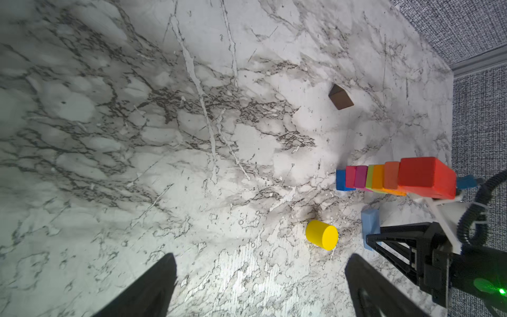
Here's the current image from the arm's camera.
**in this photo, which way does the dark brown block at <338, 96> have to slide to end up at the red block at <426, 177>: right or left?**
right

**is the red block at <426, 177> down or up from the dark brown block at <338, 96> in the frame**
down

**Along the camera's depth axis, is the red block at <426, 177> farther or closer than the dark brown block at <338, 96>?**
closer

